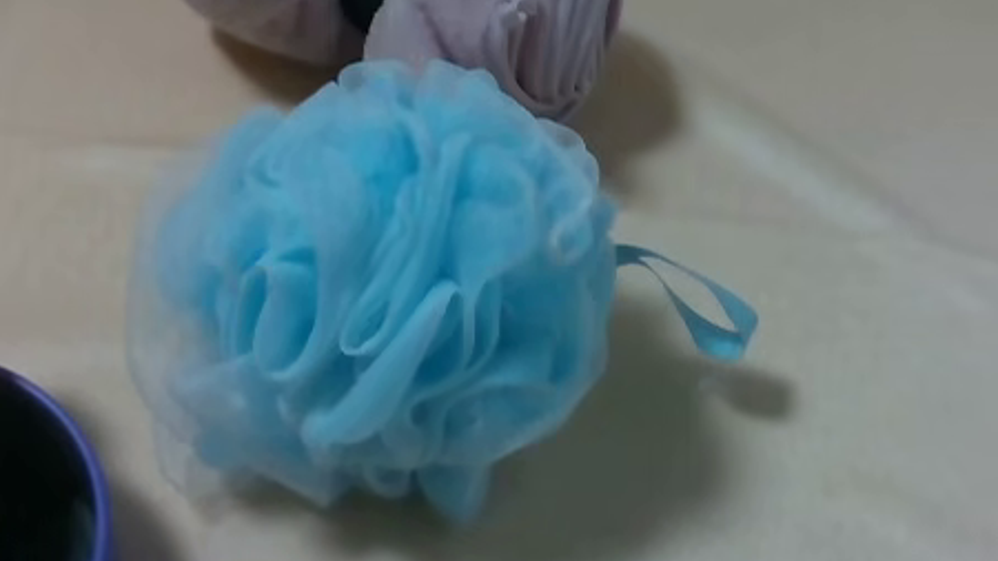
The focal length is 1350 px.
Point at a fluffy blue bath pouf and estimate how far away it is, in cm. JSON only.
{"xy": [373, 296], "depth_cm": 36.0}
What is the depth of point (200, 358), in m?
0.38
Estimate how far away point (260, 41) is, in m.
0.53
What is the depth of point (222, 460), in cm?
39.8
